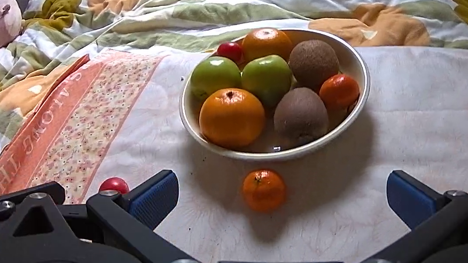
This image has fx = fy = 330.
Input: in the image, relative to the bowl at pixel (351, 62), is the tangerine at pixel (232, 116) left or right?
Output: Left
Input: Is the measured width of the tangerine at pixel (232, 116) above 0.1 m? Reply YES or NO.
Output: NO
Input: For grasp planning: is the width of the kiwi at pixel (300, 120) more than 0.1 m? Reply YES or NO.
Output: NO
